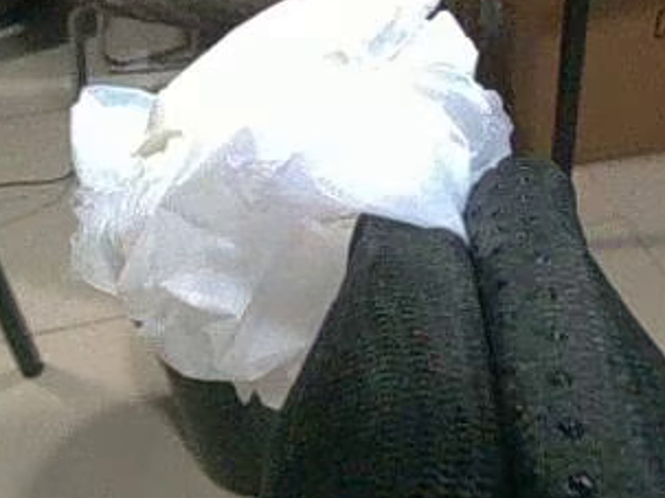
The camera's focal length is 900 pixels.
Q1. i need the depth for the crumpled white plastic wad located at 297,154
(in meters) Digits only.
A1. 0.096

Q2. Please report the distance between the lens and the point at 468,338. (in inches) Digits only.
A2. 2.7

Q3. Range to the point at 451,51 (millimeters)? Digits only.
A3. 110

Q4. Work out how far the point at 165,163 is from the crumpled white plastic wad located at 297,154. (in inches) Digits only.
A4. 1.2

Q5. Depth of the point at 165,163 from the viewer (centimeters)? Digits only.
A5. 11.9

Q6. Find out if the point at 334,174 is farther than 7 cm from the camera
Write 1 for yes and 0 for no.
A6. 1

